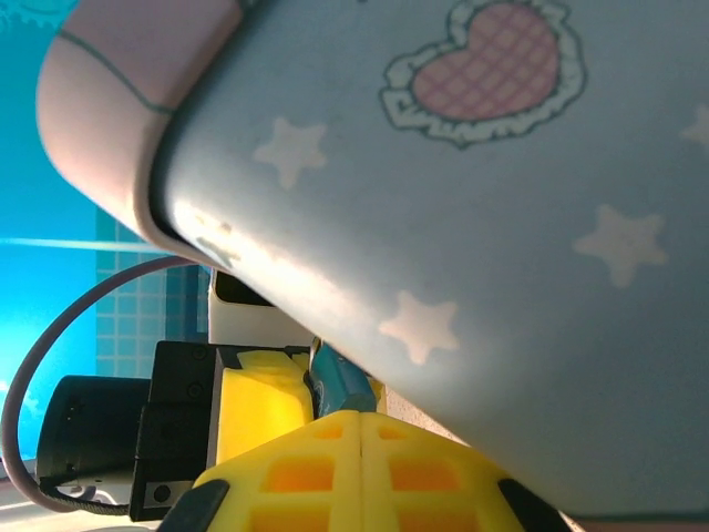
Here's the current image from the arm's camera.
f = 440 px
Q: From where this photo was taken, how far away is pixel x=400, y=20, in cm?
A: 5.5 centimetres
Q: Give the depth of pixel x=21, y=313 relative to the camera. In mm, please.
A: 697 millimetres
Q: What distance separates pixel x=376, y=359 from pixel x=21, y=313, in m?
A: 0.841 metres
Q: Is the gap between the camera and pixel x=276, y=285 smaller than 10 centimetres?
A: yes
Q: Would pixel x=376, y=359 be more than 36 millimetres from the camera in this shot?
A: yes
